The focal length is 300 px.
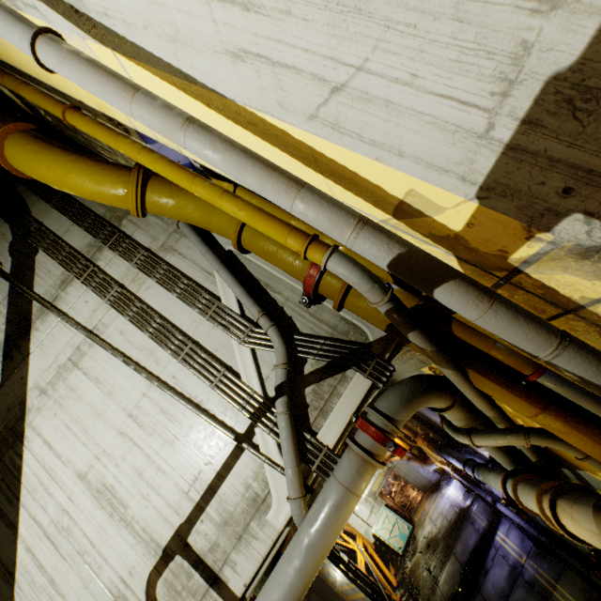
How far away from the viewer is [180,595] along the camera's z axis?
4562 millimetres

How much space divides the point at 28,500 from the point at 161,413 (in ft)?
9.07

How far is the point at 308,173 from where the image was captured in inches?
105

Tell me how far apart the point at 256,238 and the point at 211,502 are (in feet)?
14.6

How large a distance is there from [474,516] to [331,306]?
14739mm

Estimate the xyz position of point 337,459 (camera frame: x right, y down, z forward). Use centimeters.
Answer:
(58, 247, 466)

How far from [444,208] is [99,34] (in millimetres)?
3450

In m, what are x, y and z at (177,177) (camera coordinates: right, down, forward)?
(-1.59, -1.59, 3.88)

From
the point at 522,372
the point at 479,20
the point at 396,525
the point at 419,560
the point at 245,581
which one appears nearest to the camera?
the point at 479,20

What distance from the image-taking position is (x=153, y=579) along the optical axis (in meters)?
4.68

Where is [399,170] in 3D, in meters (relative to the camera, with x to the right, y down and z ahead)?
(0.66, -0.86, 2.00)

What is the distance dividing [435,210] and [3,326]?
28.6ft

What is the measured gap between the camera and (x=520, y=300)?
2418 mm

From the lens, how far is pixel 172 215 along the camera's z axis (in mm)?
5629

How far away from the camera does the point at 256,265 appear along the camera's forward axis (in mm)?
6055

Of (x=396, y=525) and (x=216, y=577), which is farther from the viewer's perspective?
(x=396, y=525)

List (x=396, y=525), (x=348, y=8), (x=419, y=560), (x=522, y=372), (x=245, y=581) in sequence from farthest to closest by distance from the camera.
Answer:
1. (x=396, y=525)
2. (x=419, y=560)
3. (x=245, y=581)
4. (x=522, y=372)
5. (x=348, y=8)

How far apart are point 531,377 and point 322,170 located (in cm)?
346

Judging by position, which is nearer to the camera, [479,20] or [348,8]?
[479,20]

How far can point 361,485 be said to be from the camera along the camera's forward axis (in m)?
4.17

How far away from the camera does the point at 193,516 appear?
4.86m

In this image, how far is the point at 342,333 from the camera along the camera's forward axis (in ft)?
17.7

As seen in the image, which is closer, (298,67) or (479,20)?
(479,20)
